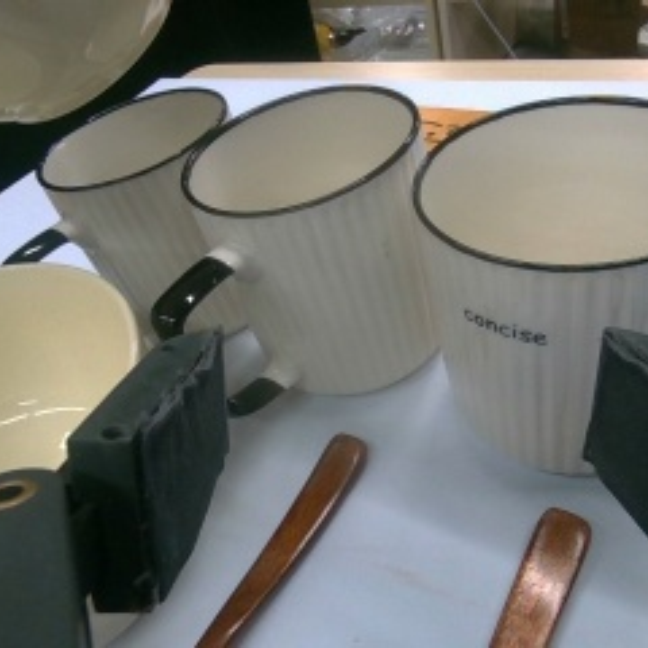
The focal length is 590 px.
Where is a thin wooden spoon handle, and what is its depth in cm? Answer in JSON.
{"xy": [557, 546], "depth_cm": 17.8}
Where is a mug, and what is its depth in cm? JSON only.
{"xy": [298, 174], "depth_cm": 25.1}
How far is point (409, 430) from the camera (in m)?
0.228
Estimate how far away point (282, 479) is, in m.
0.224
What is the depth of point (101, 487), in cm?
6.8
